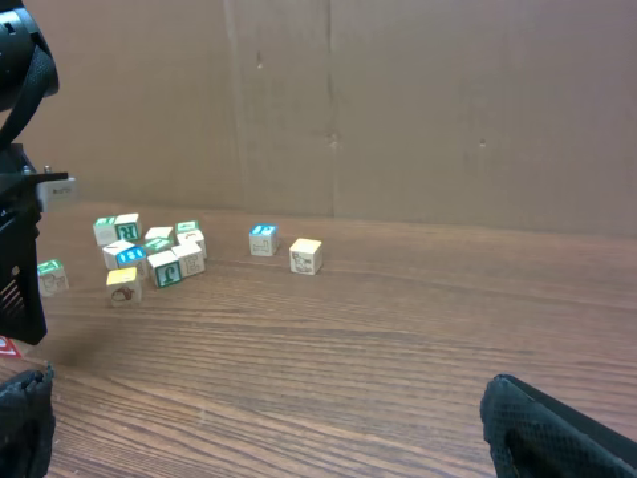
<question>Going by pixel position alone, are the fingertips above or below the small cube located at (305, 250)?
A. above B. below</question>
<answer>B. below</answer>
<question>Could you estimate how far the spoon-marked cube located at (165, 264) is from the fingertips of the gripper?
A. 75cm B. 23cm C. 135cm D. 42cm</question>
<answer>D. 42cm</answer>
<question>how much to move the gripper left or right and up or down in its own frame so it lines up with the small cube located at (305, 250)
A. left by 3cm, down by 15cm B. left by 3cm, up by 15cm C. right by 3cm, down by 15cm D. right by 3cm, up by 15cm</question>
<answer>C. right by 3cm, down by 15cm</answer>
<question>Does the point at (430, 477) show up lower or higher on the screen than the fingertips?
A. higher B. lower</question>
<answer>B. lower</answer>
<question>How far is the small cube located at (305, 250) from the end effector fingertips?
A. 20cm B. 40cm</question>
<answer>B. 40cm</answer>
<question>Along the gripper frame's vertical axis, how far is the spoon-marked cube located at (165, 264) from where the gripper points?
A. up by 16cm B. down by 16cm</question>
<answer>B. down by 16cm</answer>
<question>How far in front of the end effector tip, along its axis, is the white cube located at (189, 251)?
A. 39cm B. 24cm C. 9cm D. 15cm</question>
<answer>A. 39cm</answer>
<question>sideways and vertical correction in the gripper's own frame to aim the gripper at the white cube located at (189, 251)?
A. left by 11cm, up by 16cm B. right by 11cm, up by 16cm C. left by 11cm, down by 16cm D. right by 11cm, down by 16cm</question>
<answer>C. left by 11cm, down by 16cm</answer>
